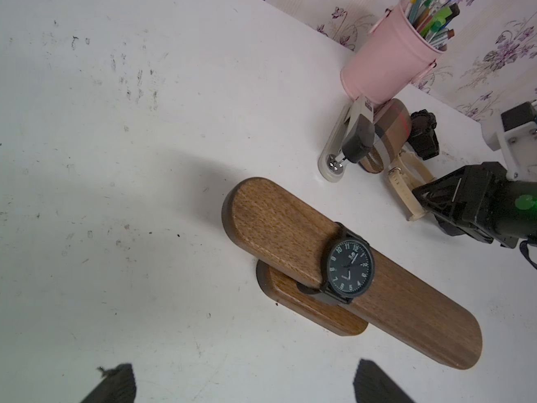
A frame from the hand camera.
(1) In the direction the fingers point, how far is the watch ahead of the jaws?
Solution: 10.3cm
(2) Compared with the jaws, is the watch on the left or the right?
Solution: right
